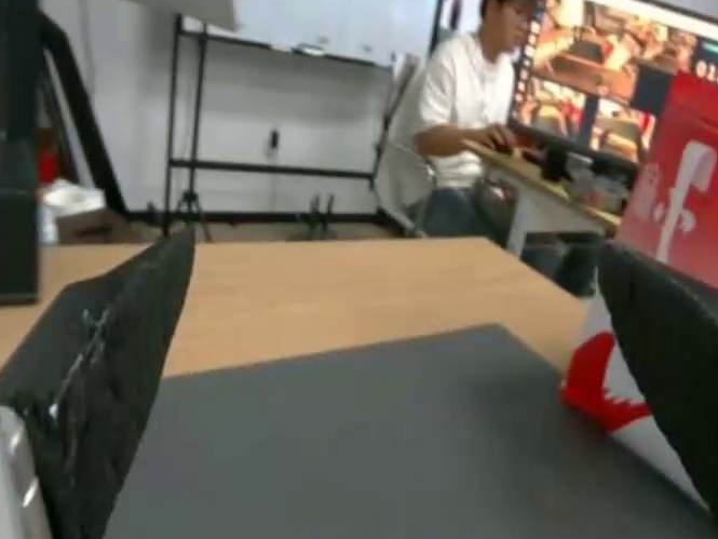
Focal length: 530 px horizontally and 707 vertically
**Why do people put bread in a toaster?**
To make it warm and crisp.

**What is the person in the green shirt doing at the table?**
The shirt is white; they have a hand on the table.

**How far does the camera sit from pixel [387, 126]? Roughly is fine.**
244 cm

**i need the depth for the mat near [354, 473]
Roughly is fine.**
44 cm

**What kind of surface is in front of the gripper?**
It is a light wooden tabletop partly covered by a flat dark grey sheet.

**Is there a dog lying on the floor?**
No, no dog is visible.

